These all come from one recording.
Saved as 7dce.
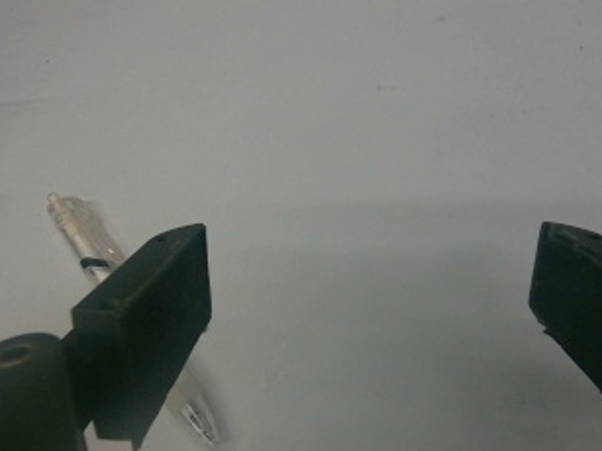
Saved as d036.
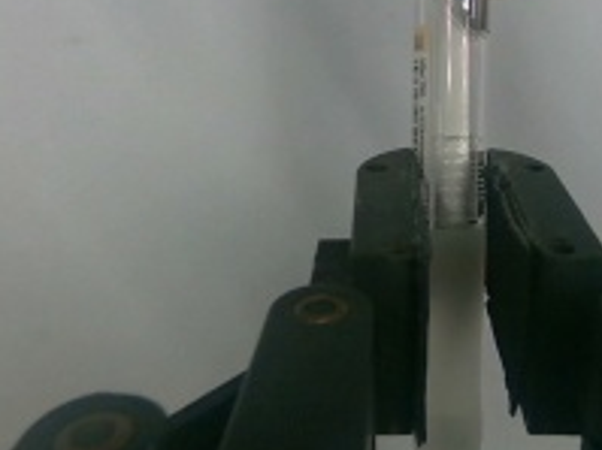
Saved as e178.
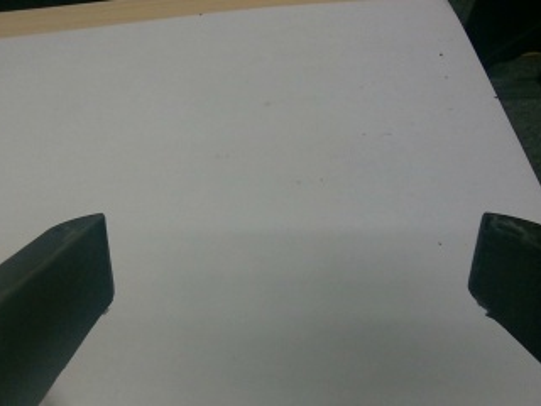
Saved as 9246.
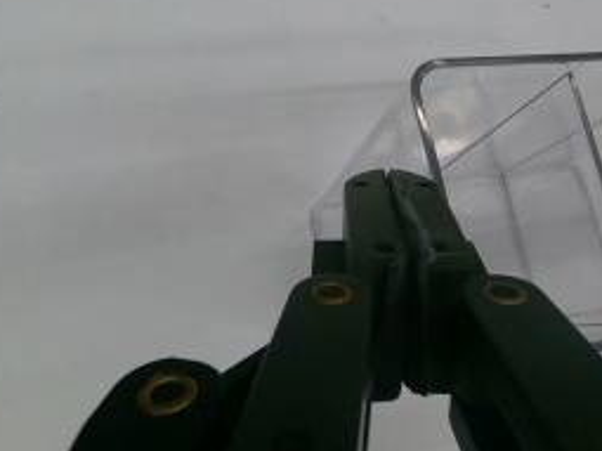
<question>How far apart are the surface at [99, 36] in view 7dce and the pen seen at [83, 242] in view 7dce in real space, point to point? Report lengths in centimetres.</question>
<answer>17.2 cm</answer>
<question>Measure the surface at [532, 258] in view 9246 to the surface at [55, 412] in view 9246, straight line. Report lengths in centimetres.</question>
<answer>18.1 cm</answer>
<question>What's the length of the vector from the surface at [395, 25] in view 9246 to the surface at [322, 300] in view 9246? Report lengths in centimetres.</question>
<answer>17.9 cm</answer>
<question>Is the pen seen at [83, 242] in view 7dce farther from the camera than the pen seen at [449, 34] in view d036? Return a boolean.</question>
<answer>True</answer>
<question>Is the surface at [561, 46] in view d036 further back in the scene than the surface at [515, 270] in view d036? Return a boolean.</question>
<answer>True</answer>
